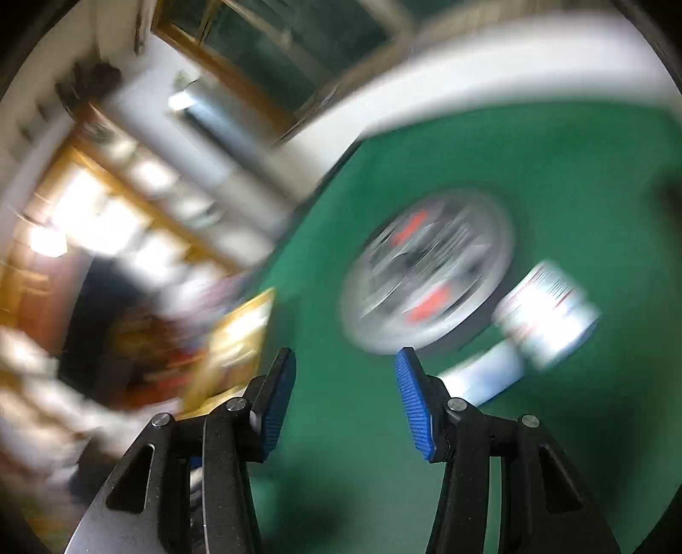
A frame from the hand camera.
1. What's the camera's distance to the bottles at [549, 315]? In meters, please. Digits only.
0.160
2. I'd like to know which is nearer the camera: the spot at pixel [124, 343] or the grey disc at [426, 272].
grey disc at [426, 272]
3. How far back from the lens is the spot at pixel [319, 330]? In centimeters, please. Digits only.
34.6
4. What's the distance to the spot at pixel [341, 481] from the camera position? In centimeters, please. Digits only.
19.7
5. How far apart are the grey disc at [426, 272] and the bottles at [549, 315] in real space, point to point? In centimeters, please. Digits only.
14.2
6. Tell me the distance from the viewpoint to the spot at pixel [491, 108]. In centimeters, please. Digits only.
35.9
